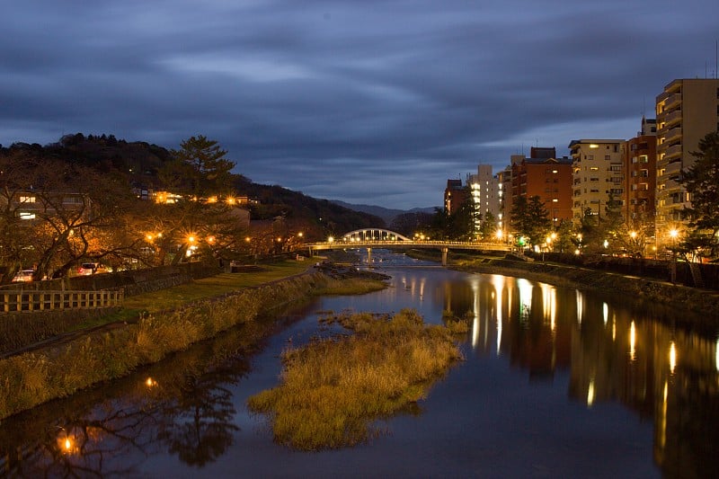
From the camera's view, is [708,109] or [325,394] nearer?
[325,394]

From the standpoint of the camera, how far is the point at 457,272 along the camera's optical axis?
79.6 m

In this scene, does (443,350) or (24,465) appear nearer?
(24,465)

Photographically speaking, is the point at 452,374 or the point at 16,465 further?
the point at 452,374

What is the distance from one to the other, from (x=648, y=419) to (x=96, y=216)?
23352 millimetres

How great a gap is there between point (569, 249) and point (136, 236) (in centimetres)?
4906

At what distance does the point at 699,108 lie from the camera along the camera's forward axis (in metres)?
60.8

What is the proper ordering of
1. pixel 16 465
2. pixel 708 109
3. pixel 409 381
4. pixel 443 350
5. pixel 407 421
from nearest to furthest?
pixel 16 465
pixel 407 421
pixel 409 381
pixel 443 350
pixel 708 109

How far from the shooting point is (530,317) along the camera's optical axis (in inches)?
1475

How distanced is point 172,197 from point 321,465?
144ft

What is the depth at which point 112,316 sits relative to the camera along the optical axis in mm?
24078

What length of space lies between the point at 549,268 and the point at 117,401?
5869 centimetres

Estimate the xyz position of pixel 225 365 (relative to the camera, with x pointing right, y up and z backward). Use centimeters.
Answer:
(-472, -442, -2248)

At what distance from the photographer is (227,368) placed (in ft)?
72.1

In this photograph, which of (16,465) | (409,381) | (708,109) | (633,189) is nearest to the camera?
(16,465)

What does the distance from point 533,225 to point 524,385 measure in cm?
6124

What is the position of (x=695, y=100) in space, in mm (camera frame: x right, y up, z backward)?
(31930, 13251, -60844)

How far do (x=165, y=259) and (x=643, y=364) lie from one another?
3681 cm

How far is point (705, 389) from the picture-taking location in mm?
20172

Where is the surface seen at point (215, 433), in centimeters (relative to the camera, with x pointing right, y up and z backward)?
(-347, -467, -1539)

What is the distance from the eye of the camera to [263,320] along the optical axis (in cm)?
3406

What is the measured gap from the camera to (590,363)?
79.5ft

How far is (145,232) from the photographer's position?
135ft
